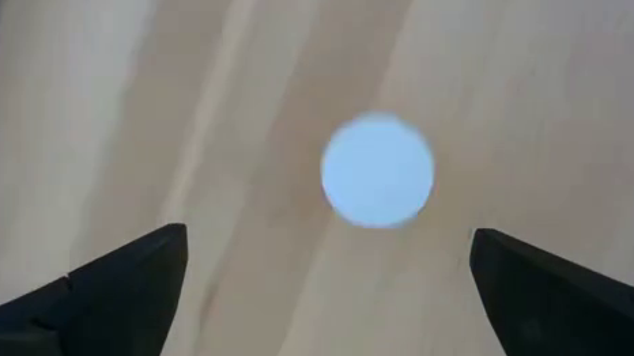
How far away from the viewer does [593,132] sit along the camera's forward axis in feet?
0.764

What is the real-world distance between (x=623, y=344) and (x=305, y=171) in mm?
189

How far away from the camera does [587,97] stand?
23.2 centimetres

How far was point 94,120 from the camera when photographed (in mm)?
254

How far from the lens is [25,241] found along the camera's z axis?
0.263m

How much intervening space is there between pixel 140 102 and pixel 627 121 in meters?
0.262

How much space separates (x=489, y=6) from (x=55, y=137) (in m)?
0.258

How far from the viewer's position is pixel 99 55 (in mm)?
251

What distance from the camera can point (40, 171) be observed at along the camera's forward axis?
0.849ft

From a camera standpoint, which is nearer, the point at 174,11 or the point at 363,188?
the point at 363,188

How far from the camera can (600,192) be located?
0.770ft

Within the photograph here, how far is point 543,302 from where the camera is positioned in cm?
8.3

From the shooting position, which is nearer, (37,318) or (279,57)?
(37,318)

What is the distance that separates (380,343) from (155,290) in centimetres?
18.9

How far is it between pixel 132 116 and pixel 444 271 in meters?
0.198

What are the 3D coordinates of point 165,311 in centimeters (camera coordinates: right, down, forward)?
(-3.3, 2.9, 9.3)

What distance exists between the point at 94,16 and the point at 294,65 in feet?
0.404

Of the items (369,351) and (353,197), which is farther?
(369,351)

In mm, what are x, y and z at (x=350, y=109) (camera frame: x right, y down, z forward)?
(18, -38, 242)

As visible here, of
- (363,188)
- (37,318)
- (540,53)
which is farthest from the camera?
(540,53)

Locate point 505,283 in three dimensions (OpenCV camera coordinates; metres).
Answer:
(0.039, 0.022, 0.094)

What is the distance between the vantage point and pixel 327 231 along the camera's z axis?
24.8cm

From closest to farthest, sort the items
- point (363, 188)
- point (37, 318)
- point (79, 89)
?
point (37, 318) < point (363, 188) < point (79, 89)
